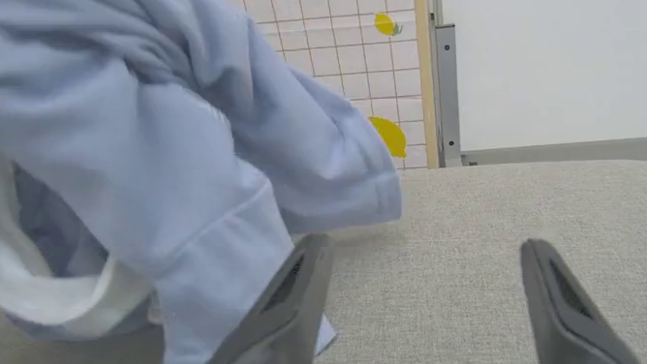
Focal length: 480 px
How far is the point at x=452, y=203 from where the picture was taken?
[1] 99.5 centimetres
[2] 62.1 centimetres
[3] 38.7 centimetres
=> 3
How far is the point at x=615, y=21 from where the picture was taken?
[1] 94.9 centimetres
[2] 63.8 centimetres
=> 1
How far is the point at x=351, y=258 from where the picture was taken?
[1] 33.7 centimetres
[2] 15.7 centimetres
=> 1
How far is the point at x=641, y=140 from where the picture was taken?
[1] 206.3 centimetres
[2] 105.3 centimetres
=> 2
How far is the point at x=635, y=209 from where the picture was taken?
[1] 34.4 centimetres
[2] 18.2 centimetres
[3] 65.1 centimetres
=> 1
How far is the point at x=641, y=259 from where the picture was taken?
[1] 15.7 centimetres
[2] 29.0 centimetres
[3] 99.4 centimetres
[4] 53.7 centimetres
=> 2
